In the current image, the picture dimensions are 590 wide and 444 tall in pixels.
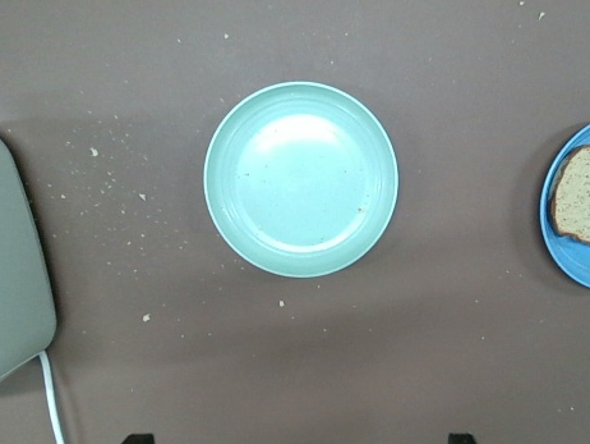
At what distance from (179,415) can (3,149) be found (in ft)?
1.103

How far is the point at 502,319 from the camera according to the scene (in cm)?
54.9

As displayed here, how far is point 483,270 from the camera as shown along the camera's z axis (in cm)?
54.2

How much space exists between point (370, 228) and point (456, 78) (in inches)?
7.10

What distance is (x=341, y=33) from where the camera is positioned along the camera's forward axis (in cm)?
51.4

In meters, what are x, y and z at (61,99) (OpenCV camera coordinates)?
(-0.235, -0.123, 0.528)

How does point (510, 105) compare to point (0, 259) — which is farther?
point (510, 105)

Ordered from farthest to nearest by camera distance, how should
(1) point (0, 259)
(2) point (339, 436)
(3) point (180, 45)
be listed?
(2) point (339, 436) > (3) point (180, 45) > (1) point (0, 259)

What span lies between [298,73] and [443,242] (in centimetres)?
23.8

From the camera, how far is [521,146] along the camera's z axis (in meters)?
0.525

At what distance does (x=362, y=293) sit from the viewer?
54.9cm

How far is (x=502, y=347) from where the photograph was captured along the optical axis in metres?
0.553

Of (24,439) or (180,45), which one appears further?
(24,439)

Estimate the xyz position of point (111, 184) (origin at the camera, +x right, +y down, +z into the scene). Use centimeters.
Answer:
(-19.1, -3.8, 53.9)

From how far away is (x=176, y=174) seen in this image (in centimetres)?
53.6

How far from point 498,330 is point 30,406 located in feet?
1.789

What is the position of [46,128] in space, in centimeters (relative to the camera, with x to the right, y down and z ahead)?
(-25.3, -9.4, 53.3)

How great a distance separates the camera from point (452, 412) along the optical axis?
56.5 cm

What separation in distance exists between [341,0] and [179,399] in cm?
46.7

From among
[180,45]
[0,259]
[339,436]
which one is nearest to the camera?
[0,259]

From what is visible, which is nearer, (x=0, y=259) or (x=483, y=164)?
(x=0, y=259)

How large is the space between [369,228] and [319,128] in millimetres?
116

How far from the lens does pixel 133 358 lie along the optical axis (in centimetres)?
56.4
